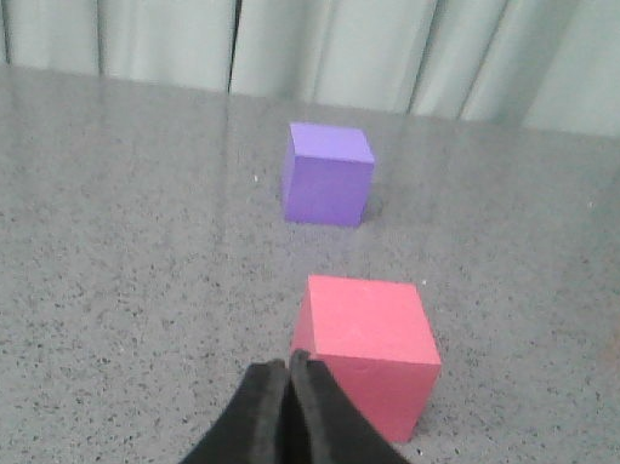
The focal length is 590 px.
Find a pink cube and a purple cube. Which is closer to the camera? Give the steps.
Pink cube: pixel (367, 327), depth ≈ 28.6 cm
Purple cube: pixel (329, 160), depth ≈ 43.6 cm
Depths: 28.6 < 43.6
Answer: pink cube
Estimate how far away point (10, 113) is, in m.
0.551
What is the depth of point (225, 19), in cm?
62.9
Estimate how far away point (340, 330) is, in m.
0.282
